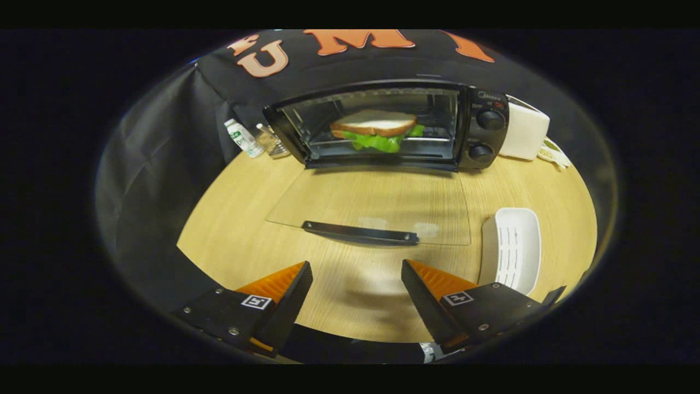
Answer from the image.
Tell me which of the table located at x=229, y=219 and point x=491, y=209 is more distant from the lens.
the table located at x=229, y=219

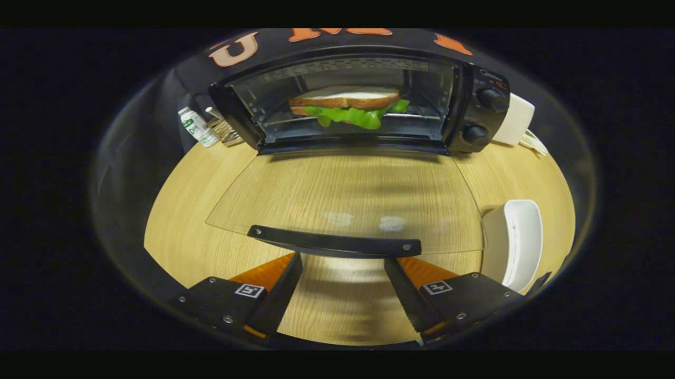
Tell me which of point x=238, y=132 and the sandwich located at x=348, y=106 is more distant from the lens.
point x=238, y=132

